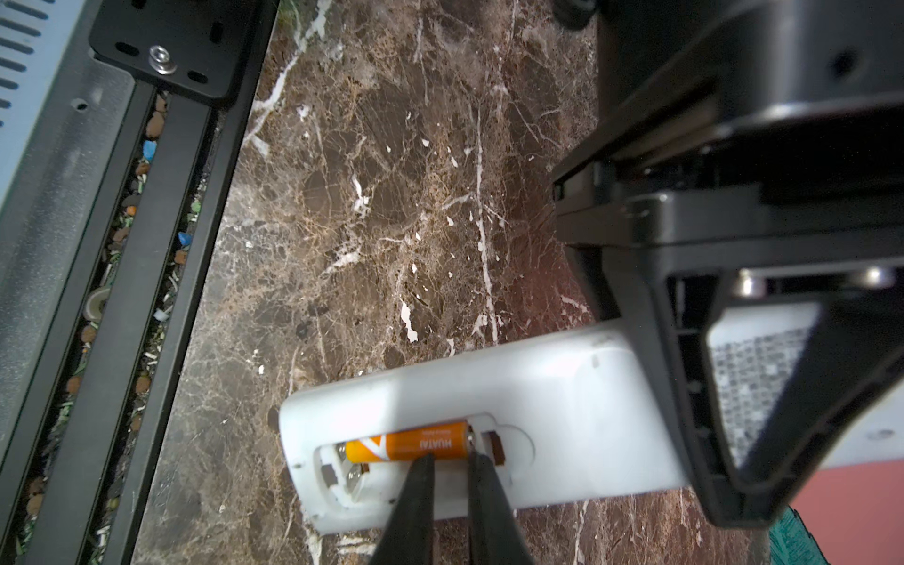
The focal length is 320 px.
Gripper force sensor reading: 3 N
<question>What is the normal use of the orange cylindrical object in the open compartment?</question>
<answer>It is normally used to supply electrical power to a device.</answer>
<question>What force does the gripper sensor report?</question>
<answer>It reports 3 N.</answer>
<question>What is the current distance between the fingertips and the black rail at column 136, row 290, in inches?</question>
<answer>8</answer>
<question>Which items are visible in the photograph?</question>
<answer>The photograph shows a white device with an orange battery, a black gripper, and dark rails beside a brown veined surface.</answer>
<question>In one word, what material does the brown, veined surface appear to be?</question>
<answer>Marble.</answer>
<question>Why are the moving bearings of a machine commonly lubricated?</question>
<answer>Lubrication reduces friction and wear between the moving parts.</answer>
